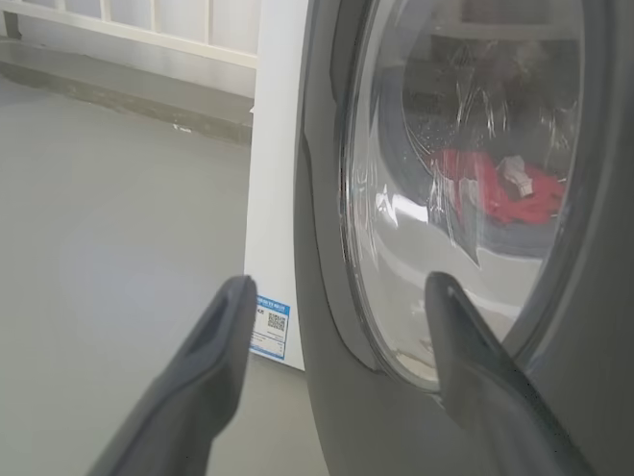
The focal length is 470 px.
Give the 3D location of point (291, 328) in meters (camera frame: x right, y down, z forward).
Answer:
(-0.035, 0.131, 0.675)

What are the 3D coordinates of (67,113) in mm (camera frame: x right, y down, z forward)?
(-822, -409, 1583)

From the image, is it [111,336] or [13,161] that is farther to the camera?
[13,161]

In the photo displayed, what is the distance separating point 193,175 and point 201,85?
0.482m

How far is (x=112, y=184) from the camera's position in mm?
1210

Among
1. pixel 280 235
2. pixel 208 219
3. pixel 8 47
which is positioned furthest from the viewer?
pixel 8 47

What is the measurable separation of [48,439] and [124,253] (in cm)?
42.8

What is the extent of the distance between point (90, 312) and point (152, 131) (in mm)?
870

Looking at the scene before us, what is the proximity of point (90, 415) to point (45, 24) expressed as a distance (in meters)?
1.596

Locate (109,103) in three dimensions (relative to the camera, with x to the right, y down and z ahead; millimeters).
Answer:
(-687, -445, 1586)

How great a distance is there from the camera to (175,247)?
3.301 feet

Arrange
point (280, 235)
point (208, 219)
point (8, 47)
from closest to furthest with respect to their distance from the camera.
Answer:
1. point (280, 235)
2. point (208, 219)
3. point (8, 47)

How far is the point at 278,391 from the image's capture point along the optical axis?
71.3cm

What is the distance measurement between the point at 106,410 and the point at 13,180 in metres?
0.782

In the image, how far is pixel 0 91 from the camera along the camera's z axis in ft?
5.537

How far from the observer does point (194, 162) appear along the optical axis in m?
1.382

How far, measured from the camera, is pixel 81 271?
89.9cm

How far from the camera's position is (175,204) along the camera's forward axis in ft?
3.802

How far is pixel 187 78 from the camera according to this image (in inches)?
64.09

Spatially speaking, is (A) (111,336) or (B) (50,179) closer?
(A) (111,336)

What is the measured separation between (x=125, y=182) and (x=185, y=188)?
15.4 cm

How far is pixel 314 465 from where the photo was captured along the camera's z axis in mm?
618

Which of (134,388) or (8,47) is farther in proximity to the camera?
(8,47)
